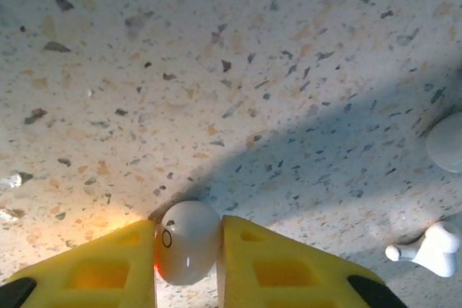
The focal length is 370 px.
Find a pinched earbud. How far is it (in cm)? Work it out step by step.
Location: (189, 242)
Opposite edges: (188, 201), (188, 285)
Size in pixels = 285 − 201 = 84 px
Physical size ≈ 1.9 cm
Depth = focal length × physical size ÷ size in pixels = 370 × 1.9 ÷ 84 = 8.4 cm
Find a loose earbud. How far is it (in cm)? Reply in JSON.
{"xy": [427, 251], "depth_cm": 14.7}
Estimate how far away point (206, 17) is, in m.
0.062
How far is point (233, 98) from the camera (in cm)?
7.5
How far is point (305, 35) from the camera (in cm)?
7.0
